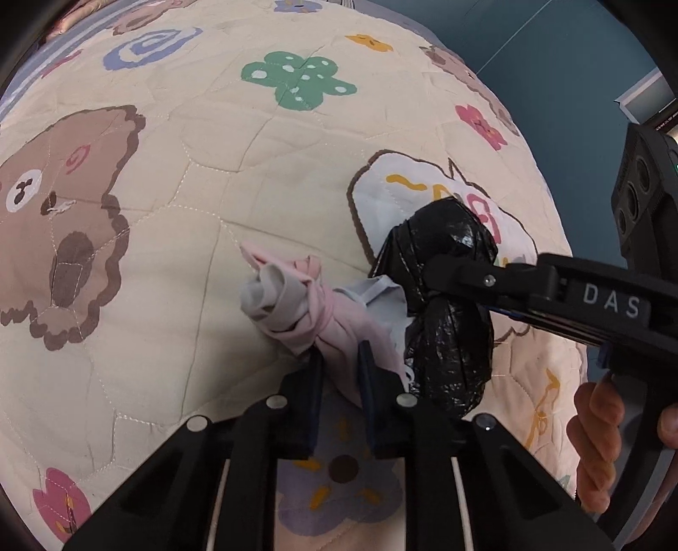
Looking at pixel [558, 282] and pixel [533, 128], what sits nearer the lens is pixel [558, 282].
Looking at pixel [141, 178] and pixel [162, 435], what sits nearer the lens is pixel [162, 435].
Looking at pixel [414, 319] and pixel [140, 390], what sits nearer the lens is pixel [140, 390].
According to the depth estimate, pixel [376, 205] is 148 mm from the camera.
